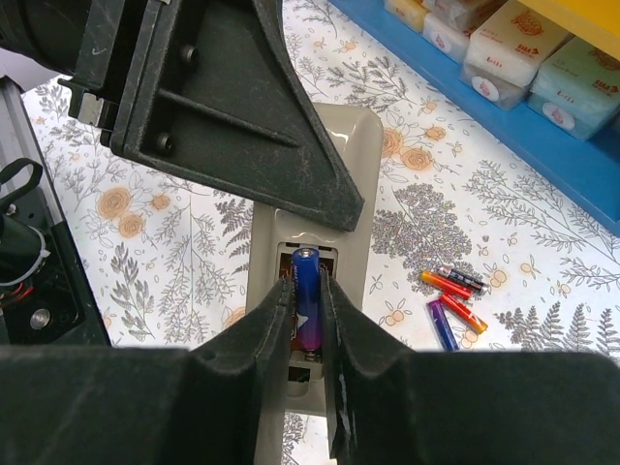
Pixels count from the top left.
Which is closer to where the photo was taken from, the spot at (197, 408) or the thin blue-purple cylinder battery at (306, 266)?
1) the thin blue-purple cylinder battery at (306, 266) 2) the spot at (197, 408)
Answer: 2) the spot at (197, 408)
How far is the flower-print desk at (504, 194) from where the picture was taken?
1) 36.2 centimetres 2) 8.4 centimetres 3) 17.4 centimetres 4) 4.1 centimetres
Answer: 1) 36.2 centimetres
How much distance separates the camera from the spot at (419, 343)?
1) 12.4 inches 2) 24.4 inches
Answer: 1) 12.4 inches
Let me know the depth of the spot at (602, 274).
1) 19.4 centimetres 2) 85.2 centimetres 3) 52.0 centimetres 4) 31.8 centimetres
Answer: 4) 31.8 centimetres
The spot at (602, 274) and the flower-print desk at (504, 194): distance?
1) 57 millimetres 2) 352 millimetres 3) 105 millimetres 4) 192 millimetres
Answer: 3) 105 millimetres
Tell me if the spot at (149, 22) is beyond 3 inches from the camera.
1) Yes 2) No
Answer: 1) Yes
